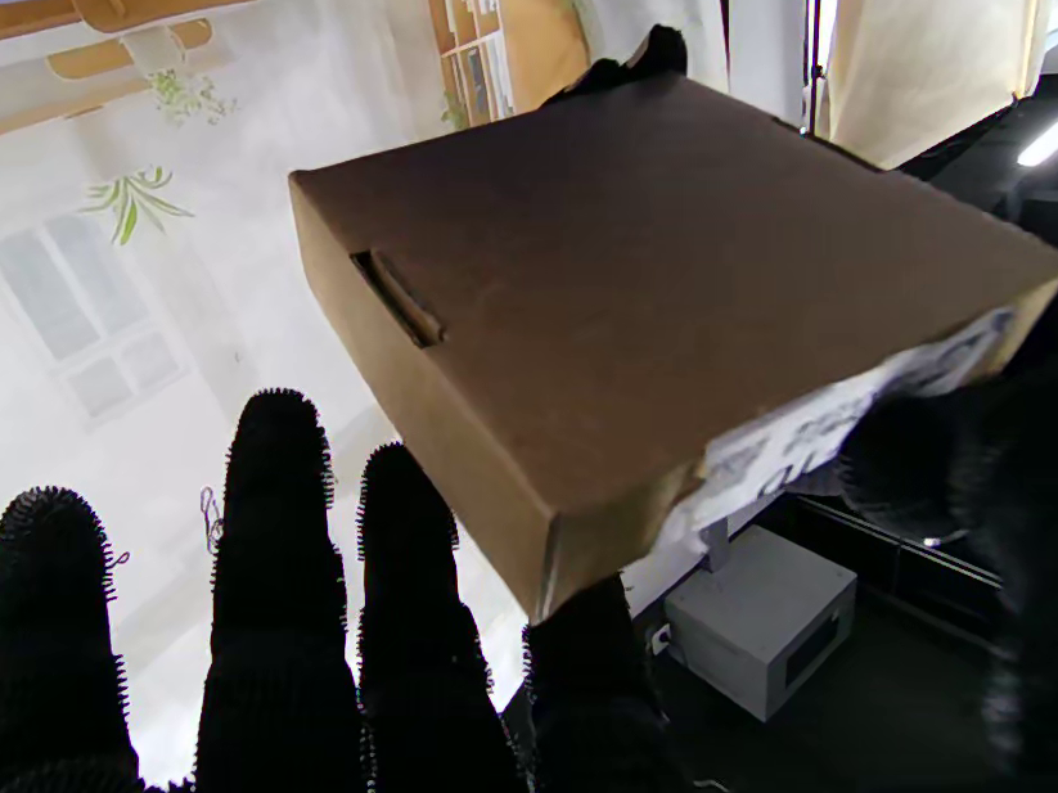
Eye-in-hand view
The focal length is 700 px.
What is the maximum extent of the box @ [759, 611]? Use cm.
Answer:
About 55 cm
